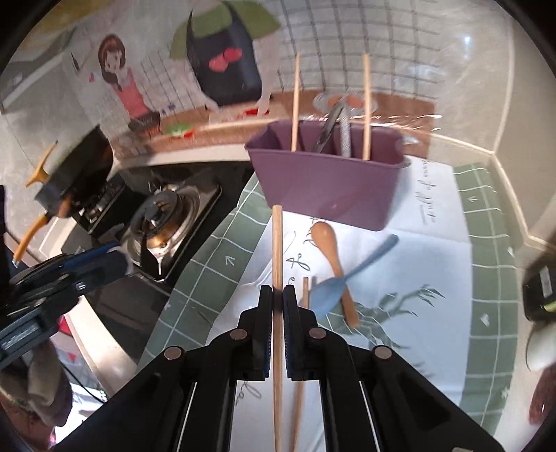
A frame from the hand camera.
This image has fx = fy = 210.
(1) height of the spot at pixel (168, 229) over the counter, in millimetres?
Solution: Its height is 19 mm.
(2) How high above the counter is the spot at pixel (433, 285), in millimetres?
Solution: It's 0 mm up.
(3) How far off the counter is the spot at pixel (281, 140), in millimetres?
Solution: It's 78 mm up.
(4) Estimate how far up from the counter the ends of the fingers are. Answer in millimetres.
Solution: The tips are 106 mm up.
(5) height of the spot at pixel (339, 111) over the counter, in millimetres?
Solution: Its height is 121 mm.
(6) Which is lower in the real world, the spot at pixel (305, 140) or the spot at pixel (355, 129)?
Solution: It's the spot at pixel (305, 140).
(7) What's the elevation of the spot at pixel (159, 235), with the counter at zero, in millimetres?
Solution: Its height is 21 mm.
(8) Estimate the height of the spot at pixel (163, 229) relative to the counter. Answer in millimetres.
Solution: It's 25 mm up.
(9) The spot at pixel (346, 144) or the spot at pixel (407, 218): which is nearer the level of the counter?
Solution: The spot at pixel (407, 218) is lower.
